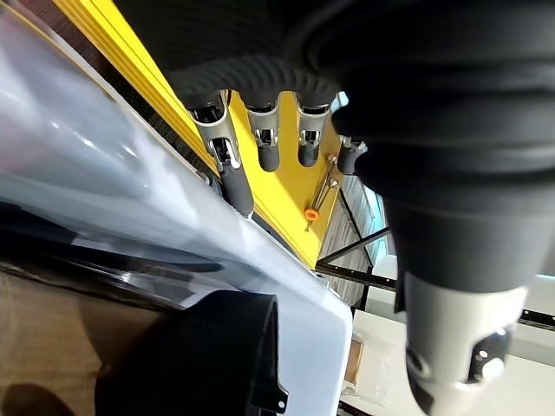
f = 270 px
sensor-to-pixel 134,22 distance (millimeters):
68
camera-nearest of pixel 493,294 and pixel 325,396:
pixel 493,294
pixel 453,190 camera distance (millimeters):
51
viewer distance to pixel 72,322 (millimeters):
108
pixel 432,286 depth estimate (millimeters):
66
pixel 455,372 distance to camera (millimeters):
75
